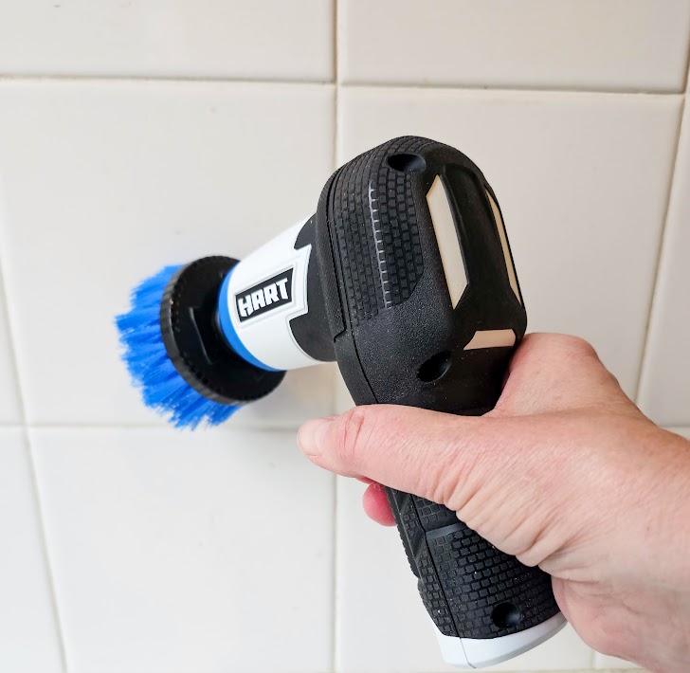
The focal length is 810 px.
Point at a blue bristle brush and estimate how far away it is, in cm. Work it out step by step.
Location: (190, 345)
Opposite edges: (161, 269), (220, 423)
Apparent size = √((220 − 161)² + (423 − 269)²) = 165 px
Actual size ≈ 6.5 cm
Depth = focal length × actual size / apparent size = 810 × 6.5 / 165 = 31.9 cm
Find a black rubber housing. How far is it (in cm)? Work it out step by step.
Location: (426, 353)
Opposite edges: (385, 144), (483, 637)
Apparent size = √((483 − 385)² + (637 − 144)²) = 503 px
Actual size ≈ 15.6 cm
Depth = focal length × actual size / apparent size = 810 × 15.6 / 503 = 25.1 cm
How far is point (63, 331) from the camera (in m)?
0.339
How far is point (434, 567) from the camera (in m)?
0.255
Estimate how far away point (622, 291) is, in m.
0.339
